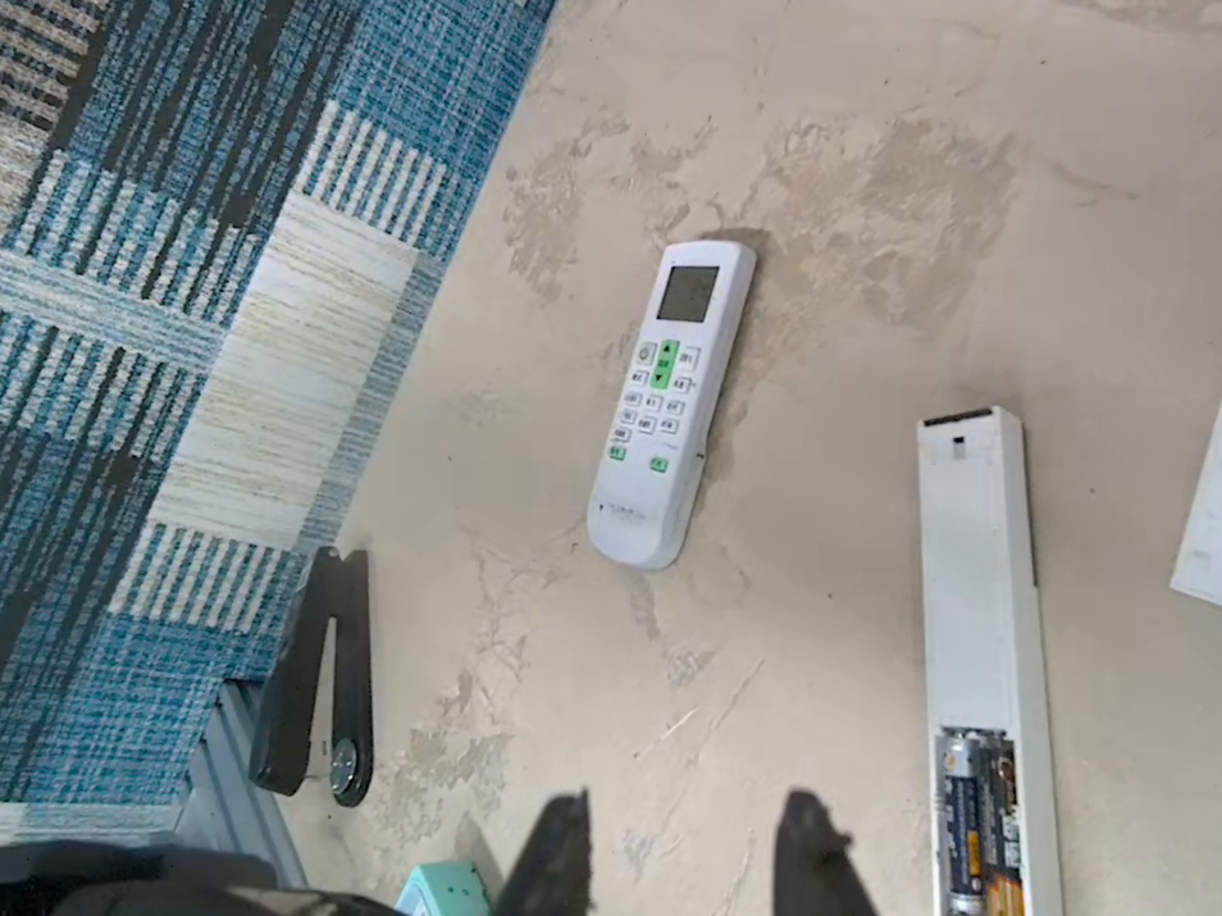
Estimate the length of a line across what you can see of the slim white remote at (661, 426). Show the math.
Actual size ~ 14.8 cm
Edges: (624, 564), (712, 239)
Size in pixels = sqrt((712 - 624)**2 + (564 - 239)**2) = 337 px
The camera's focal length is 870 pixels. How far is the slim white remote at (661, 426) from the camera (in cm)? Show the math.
Distance = focal length * actual size / size in pixels = 870 * 14.8 / 337 = 38.2 cm
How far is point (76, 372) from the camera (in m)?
0.594
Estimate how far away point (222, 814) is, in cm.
63.3
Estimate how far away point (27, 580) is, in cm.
60.4
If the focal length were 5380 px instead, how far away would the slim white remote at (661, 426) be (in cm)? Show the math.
Distance = focal length * actual size / size in pixels = 5380 * 14.8 / 337 = 236.3 cm
